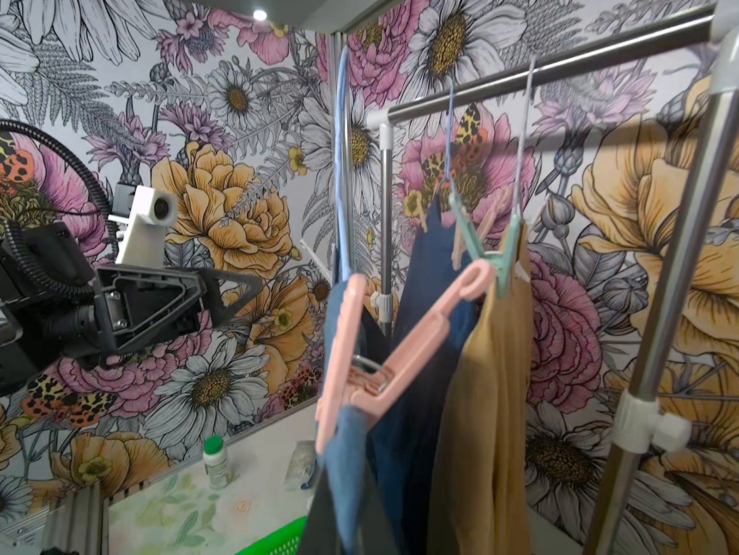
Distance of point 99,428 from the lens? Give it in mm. The camera is 627 mm from point 99,428.
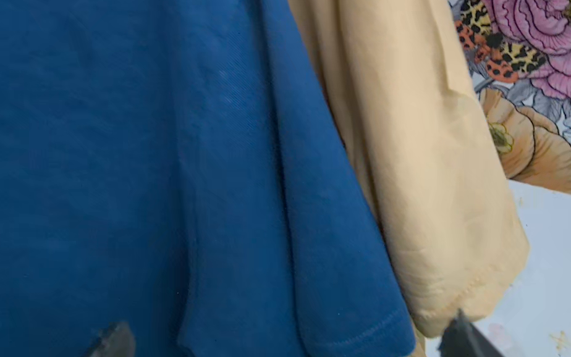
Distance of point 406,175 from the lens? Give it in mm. The camera is 192 mm from point 406,175.
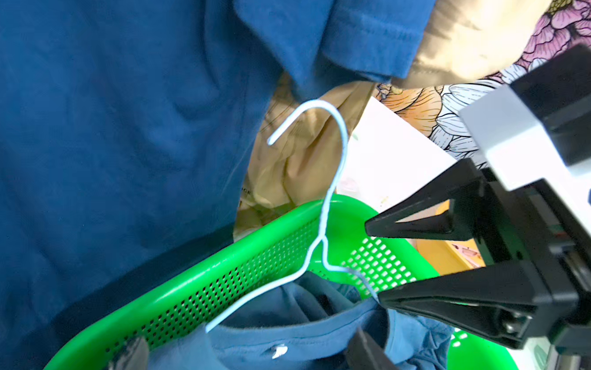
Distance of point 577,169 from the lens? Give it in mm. The camera is 138 mm from point 577,169.
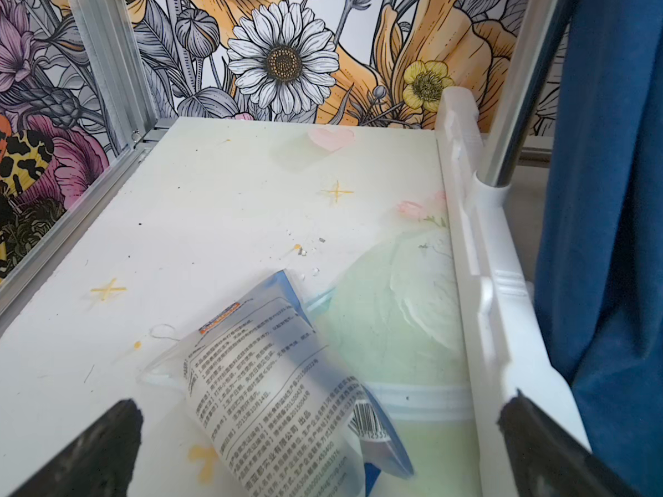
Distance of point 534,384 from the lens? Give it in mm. The camera is 183 mm from point 534,384.
